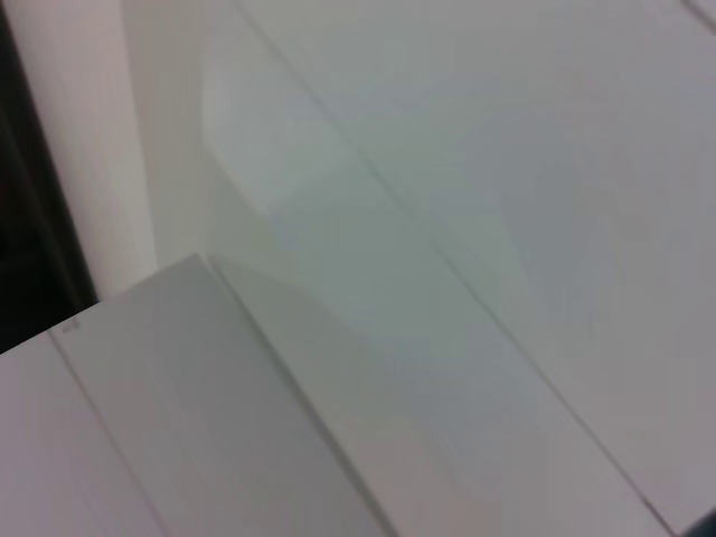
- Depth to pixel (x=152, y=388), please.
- Around 128.2 centimetres.
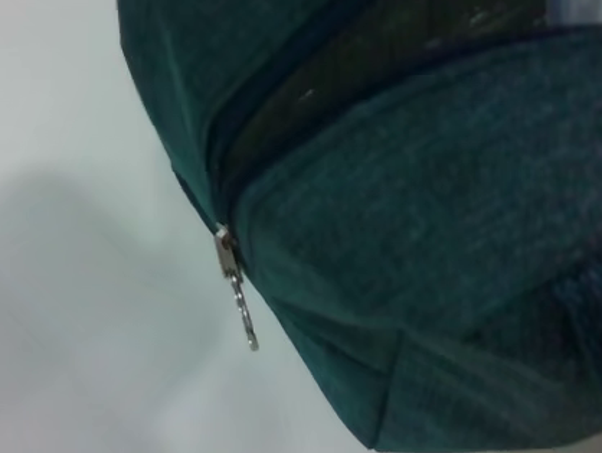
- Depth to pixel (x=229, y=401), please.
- Around 33.5 centimetres.
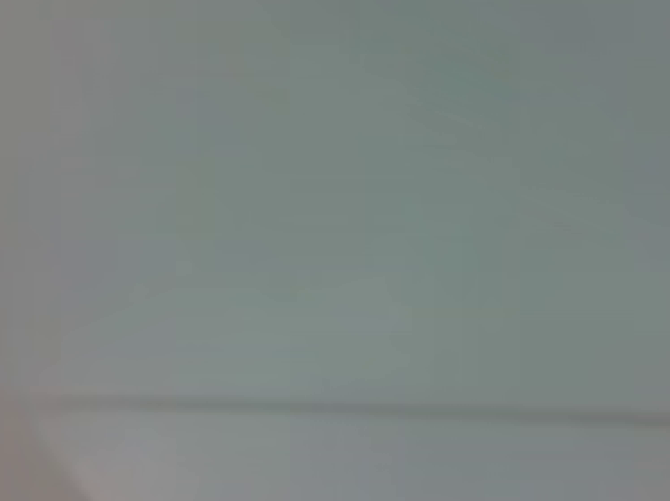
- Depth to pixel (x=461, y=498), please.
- Around 58.7 centimetres.
